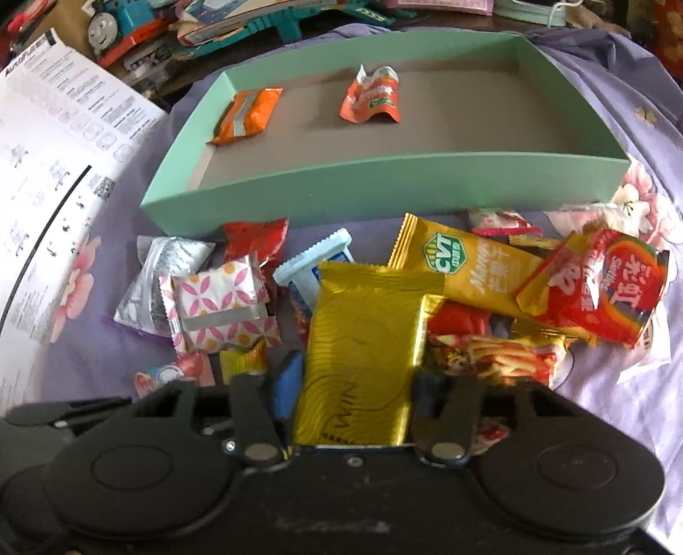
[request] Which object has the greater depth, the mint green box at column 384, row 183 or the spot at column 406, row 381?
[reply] The mint green box at column 384, row 183
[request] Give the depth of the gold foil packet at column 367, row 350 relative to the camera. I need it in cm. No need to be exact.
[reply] Approximately 13 cm
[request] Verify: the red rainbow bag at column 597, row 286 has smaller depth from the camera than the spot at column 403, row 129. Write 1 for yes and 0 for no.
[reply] 1
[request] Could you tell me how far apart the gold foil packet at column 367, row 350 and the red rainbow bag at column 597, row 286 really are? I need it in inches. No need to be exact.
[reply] Approximately 5 in
